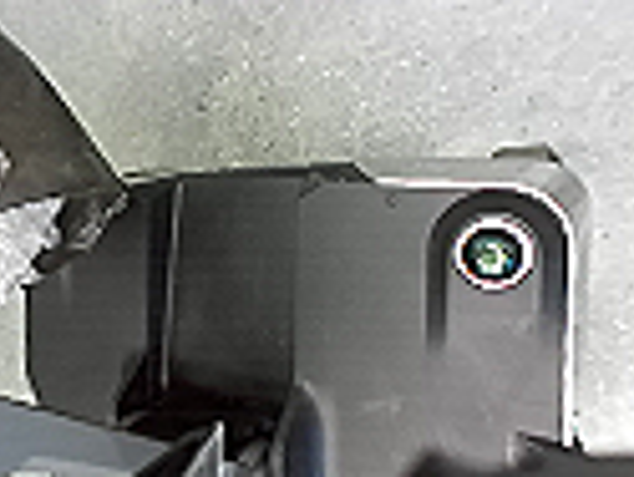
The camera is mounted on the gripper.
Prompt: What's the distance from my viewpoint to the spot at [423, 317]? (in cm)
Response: Roughly 38.3 centimetres from the viewpoint.

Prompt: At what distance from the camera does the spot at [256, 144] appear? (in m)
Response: Estimated at 0.731 metres.

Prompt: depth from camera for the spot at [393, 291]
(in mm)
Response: It's 392 millimetres away.

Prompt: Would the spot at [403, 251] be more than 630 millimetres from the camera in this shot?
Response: No

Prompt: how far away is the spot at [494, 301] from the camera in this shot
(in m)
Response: Around 0.359 metres.

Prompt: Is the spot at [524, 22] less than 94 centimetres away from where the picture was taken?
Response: Yes

